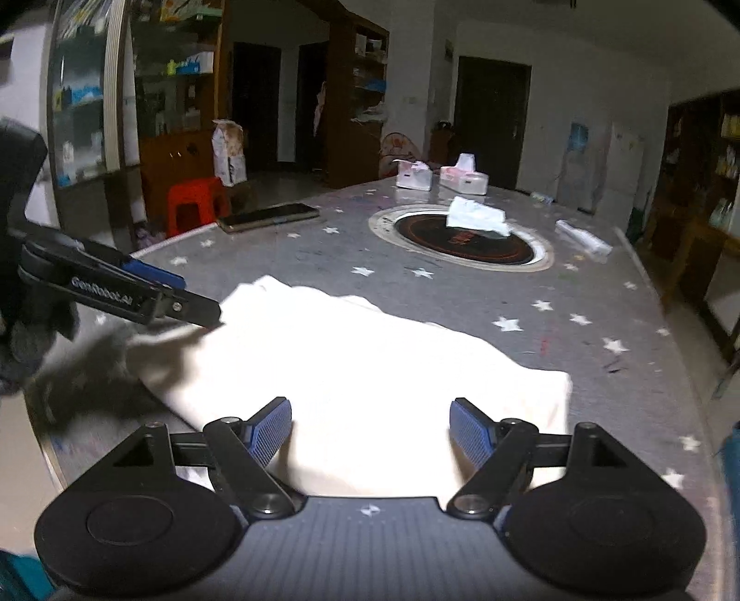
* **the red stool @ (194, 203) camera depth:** 1.79 meters
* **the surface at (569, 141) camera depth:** 3.57 meters
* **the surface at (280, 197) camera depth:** 3.39 meters
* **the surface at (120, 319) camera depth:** 0.27 meters
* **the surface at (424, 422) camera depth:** 0.18 meters
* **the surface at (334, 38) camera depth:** 2.90 meters
